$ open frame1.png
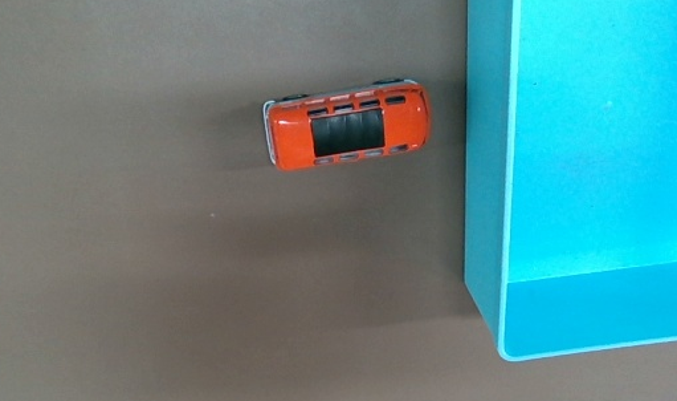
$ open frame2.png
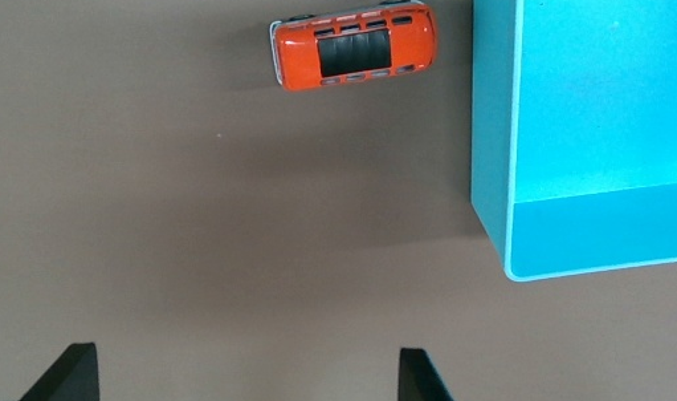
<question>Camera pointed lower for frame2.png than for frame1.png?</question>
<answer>Yes.</answer>
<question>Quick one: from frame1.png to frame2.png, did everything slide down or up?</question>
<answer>Up.</answer>
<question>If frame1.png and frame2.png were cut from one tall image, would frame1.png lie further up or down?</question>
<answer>Up.</answer>
